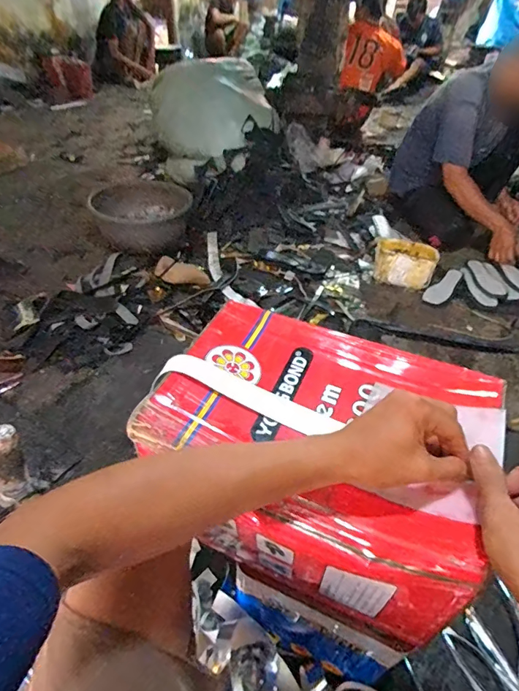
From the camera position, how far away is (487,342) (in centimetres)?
131.7

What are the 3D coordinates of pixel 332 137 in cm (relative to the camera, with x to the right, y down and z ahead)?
(37.6, -107.5, 220.6)

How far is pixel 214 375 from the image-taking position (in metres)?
0.484

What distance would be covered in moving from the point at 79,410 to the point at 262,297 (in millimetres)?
644

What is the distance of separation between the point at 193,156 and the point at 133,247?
0.568 metres

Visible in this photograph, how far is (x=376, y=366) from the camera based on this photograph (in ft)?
1.663

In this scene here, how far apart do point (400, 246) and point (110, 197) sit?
1.123 metres

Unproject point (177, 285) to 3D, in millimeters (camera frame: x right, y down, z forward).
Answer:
(-267, -195, 1400)

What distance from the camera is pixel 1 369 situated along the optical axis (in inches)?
44.59

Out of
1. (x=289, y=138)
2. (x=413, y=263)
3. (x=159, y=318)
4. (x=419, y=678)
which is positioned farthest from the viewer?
(x=289, y=138)

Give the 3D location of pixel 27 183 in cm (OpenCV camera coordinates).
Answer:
(-102.5, -71.5, 188.5)

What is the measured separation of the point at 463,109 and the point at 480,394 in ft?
4.950

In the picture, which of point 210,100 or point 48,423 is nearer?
point 48,423

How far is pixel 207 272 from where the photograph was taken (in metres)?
1.465

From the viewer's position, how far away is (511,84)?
5.121ft

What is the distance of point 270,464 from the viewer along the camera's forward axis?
0.343m

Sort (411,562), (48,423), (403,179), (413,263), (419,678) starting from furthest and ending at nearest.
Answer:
(403,179), (413,263), (48,423), (419,678), (411,562)

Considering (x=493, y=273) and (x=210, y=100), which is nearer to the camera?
(x=493, y=273)

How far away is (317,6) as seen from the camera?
188.7 cm

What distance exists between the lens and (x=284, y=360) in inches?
20.30

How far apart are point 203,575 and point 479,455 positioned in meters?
0.573

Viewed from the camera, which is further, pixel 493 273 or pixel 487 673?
pixel 493 273

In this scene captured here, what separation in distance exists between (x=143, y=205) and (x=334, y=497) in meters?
1.573
